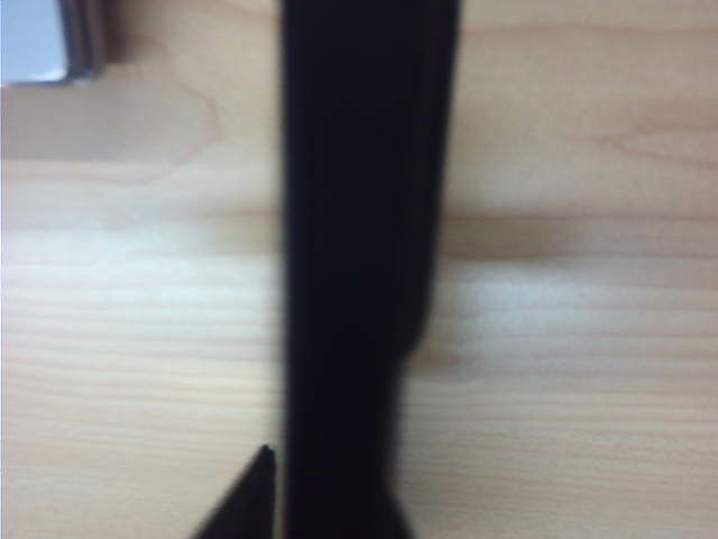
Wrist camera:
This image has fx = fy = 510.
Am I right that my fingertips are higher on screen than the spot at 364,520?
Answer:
Yes.
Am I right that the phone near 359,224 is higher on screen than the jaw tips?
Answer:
Yes.
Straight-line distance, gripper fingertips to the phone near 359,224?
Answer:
The gap is 0.053 meters.
